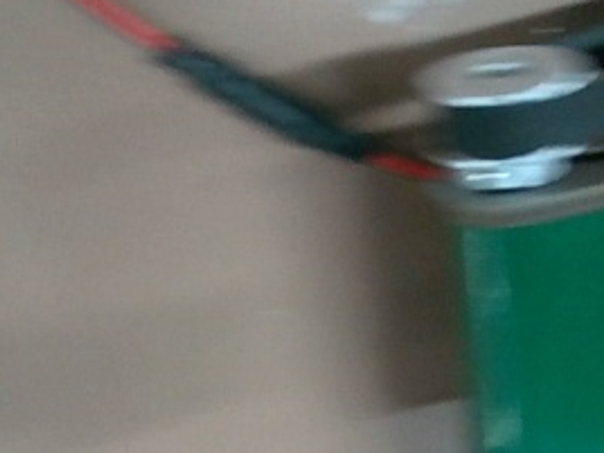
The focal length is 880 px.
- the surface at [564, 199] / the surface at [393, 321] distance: 0.098 m
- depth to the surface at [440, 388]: 0.280 m
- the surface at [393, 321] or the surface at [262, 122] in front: The surface at [262, 122]
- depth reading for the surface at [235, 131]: 0.231 m
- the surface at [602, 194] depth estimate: 0.177 m
